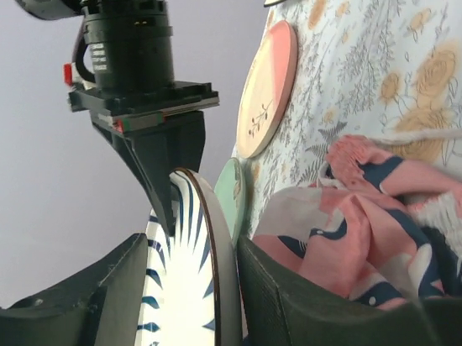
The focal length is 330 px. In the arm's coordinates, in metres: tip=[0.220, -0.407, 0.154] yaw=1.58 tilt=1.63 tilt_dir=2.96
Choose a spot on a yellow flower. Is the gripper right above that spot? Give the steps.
Yellow flower: at (417, 120)
Where the gripper would land: (340, 270)
Gap right in the image ≈ 0.057 m
Gap up in the image ≈ 0.091 m
Image right, in the arm's axes = (cos(yaw), sin(yaw)) = (cos(1.58), sin(1.58)) = (-0.009, 1.000)
Image up, in the arm's axes = (-sin(yaw), cos(yaw)) = (-1.000, -0.009)
Move = gap right × image right + gap up × image up = 0.057 × (-0.009, 1.000) + 0.091 × (-1.000, -0.009) = (-0.092, 0.056) m
New position = tip + move = (0.220, -0.407) + (-0.092, 0.056) = (0.128, -0.351) m
Distance to move = √((-0.092)² + 0.056²) = 0.108 m
Lined up (within 0.02 m)? 0.108 ≥ 0.02, so no
